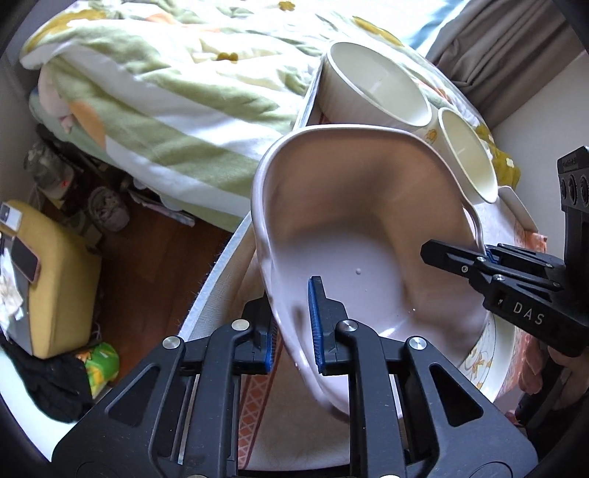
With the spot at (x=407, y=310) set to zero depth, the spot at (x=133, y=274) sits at 54.6 cm.
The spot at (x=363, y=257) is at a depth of 15.5 cm.
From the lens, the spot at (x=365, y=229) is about 16.1 cm away.
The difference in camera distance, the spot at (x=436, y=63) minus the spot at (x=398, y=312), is 72.4 cm.
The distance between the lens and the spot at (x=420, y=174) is 14.3 cm.
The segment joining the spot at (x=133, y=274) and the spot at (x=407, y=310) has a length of 90.4 cm.
